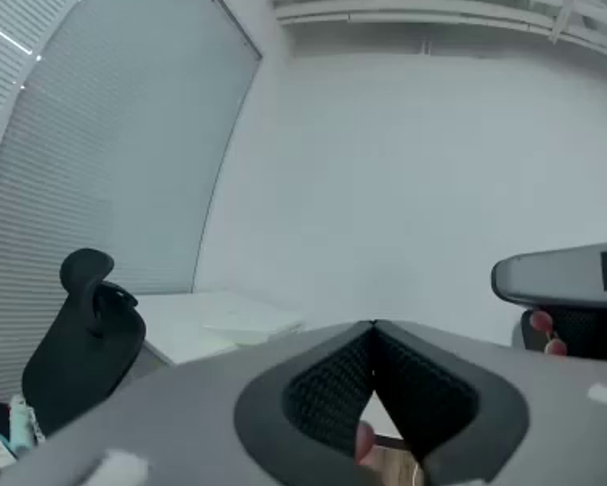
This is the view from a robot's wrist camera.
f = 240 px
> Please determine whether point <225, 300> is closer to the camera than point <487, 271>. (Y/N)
N
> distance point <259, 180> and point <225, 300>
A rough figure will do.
0.8 m
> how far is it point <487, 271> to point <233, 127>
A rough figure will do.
1.7 m
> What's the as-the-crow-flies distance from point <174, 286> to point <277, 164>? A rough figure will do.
1.0 m
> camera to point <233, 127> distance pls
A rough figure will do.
1.5 m
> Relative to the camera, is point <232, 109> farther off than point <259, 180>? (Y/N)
N
